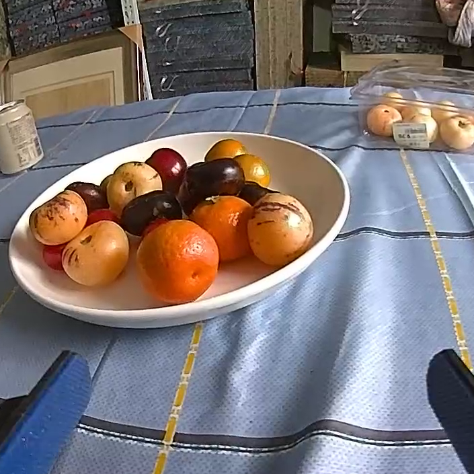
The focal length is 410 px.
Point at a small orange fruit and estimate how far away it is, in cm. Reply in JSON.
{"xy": [175, 253], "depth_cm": 21.9}
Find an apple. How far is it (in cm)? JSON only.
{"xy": [134, 177], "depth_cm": 30.8}
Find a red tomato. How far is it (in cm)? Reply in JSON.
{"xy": [52, 253], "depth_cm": 26.4}
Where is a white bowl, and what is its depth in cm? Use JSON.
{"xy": [302, 171], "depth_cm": 34.5}
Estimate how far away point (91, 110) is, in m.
0.67
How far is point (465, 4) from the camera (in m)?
0.99
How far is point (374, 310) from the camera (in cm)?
23.5
